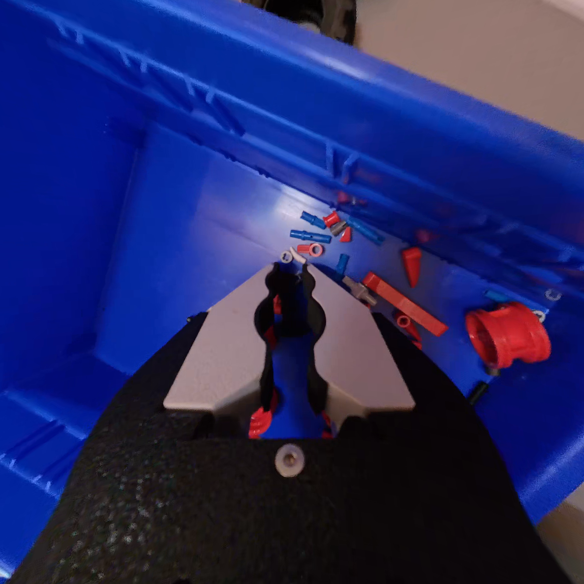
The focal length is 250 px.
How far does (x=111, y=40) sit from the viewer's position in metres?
0.071

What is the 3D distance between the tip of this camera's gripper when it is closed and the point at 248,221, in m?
0.040

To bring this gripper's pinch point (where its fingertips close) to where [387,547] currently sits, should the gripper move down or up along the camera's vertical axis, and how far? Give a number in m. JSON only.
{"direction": "down", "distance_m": 0.056}

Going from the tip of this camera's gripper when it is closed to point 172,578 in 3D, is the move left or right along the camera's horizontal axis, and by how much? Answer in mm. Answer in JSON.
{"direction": "left", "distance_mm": 18}

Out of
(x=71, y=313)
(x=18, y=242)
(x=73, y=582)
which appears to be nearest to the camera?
(x=73, y=582)

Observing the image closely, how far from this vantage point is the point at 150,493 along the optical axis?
0.148 feet

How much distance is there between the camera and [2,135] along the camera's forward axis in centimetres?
10.4

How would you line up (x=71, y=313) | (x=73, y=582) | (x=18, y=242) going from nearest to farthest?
(x=73, y=582) < (x=18, y=242) < (x=71, y=313)

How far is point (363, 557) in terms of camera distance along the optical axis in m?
0.039

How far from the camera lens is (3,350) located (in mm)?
143

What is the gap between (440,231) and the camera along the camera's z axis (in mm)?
97

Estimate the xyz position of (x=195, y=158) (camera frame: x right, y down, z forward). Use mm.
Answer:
(-60, -82, 151)

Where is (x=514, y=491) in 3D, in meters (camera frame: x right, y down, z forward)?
(0.045, 0.040, 0.049)

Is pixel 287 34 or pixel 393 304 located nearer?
pixel 287 34

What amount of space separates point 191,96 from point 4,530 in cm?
20.1

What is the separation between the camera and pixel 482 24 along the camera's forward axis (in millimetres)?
115

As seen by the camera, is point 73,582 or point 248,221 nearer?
point 73,582

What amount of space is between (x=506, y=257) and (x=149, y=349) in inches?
8.66

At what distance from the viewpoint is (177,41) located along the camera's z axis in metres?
0.056

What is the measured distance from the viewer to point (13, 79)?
99 mm

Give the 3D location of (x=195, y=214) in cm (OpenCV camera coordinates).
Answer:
(-6.3, -5.0, 15.9)

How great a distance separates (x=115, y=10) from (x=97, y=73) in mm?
79

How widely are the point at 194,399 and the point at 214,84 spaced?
8.6cm

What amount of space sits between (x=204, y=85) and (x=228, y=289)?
0.371 feet

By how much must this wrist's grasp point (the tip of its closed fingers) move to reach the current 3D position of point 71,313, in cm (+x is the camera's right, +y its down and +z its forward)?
(-15.3, 2.9, 1.8)

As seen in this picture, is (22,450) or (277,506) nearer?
(277,506)

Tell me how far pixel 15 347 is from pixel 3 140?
4.58 inches
